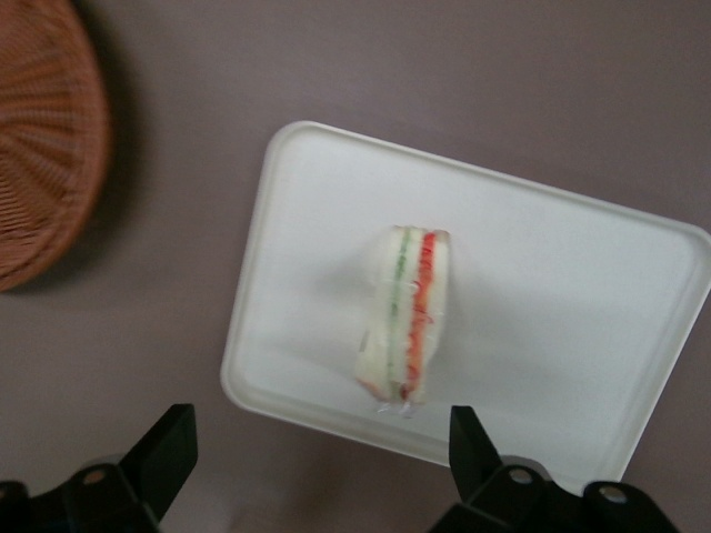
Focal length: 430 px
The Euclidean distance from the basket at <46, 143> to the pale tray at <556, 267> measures 0.44 metres.
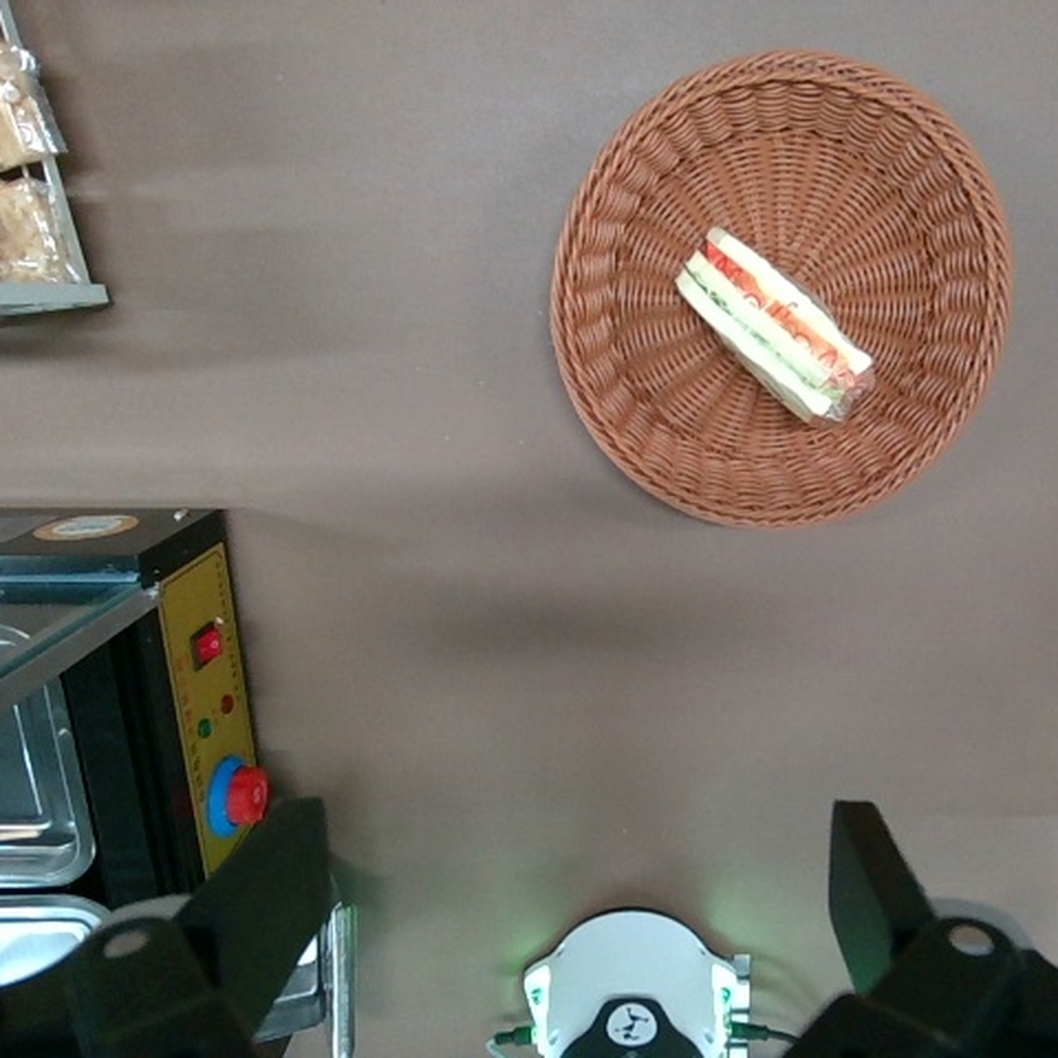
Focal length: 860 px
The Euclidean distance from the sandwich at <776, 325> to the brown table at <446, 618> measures 0.34 metres.
